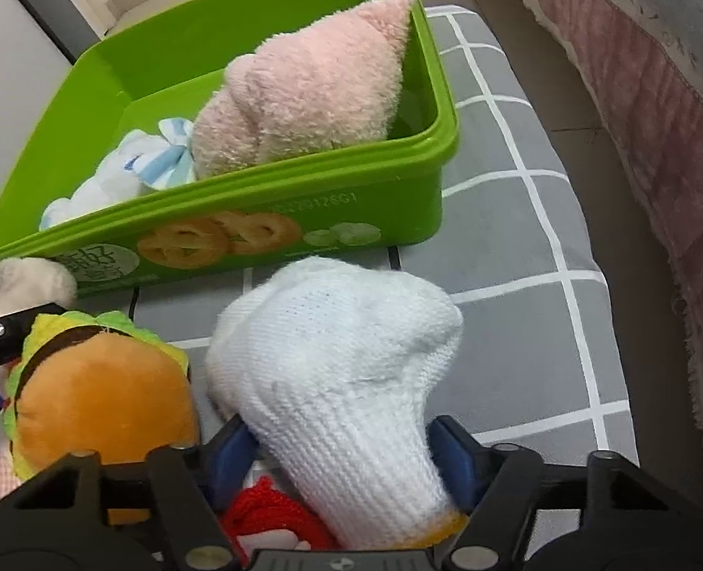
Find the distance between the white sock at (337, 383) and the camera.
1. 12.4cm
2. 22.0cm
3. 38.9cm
1. 12.4cm
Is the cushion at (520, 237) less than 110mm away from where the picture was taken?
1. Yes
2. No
2. No
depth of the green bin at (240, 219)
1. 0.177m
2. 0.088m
1. 0.177m
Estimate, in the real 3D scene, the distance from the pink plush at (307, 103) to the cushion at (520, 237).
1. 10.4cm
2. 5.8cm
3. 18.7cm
1. 10.4cm
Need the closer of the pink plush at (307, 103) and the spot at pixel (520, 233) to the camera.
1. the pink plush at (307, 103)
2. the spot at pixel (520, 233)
1. the pink plush at (307, 103)
